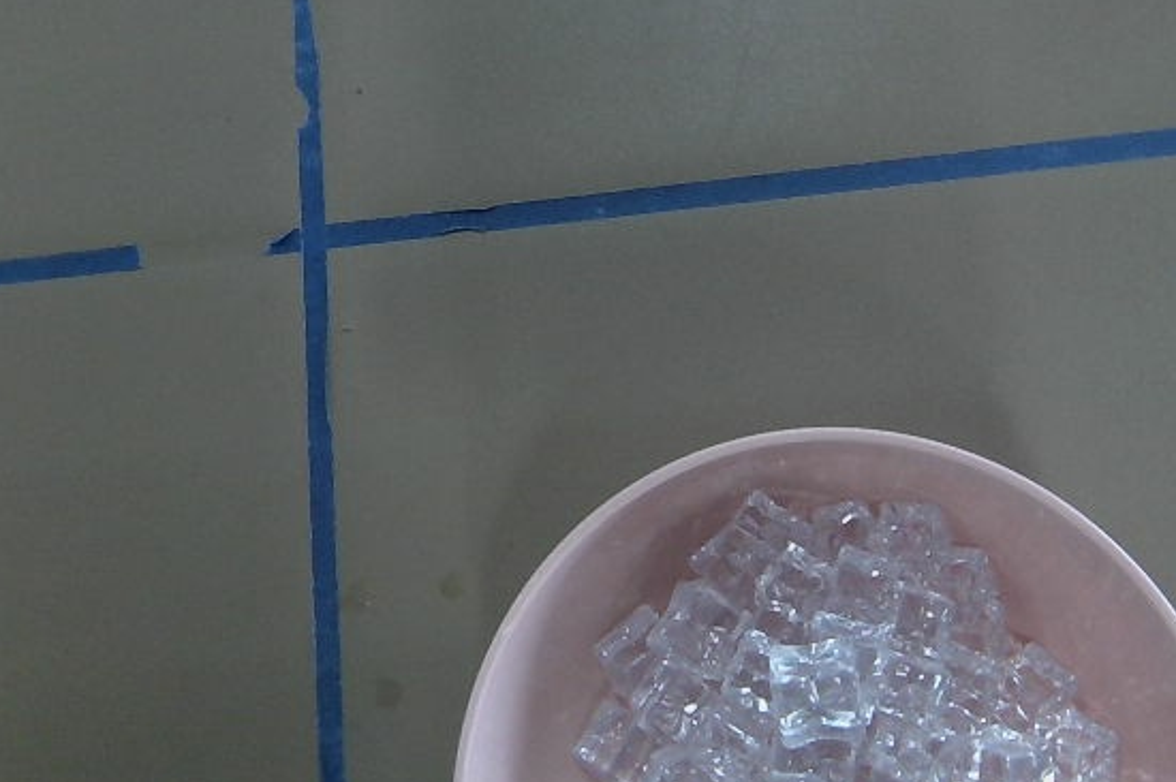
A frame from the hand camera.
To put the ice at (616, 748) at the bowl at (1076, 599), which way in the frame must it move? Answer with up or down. Up
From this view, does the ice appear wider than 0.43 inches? Yes
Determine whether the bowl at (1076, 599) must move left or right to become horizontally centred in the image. Left
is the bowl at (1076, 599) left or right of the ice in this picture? Right
